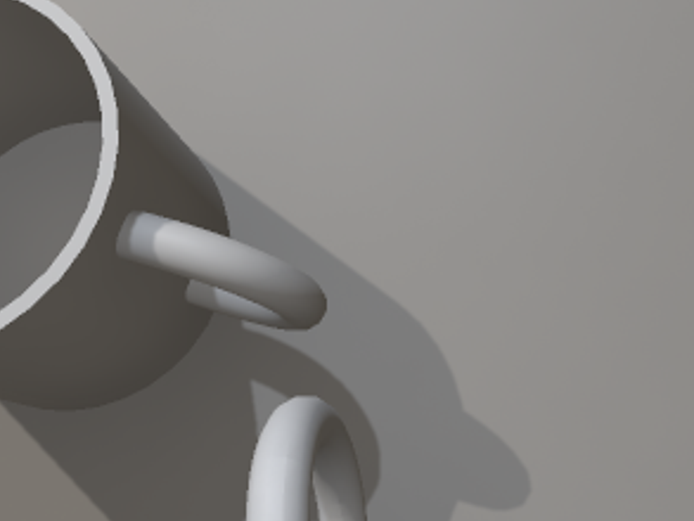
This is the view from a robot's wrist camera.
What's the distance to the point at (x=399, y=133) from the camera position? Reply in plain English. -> Estimated at 27.6 cm.
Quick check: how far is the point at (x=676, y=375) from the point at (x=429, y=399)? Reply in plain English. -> 5.9 cm or so.
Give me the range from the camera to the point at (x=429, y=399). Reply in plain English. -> The point at (x=429, y=399) sits about 25.8 cm away.
